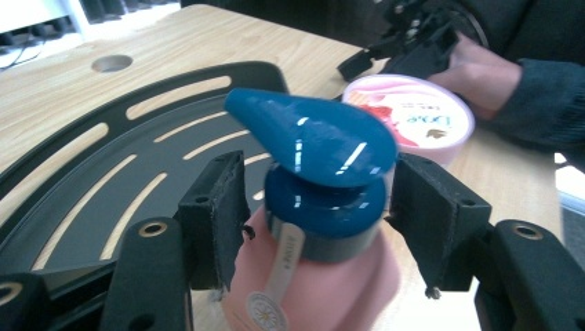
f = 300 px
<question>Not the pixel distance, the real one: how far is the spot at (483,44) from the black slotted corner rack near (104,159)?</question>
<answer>37.8cm</answer>
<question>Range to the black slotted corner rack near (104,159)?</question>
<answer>26.5cm</answer>
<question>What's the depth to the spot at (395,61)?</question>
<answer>28.7cm</answer>
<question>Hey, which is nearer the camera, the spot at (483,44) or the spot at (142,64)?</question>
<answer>The spot at (483,44)</answer>
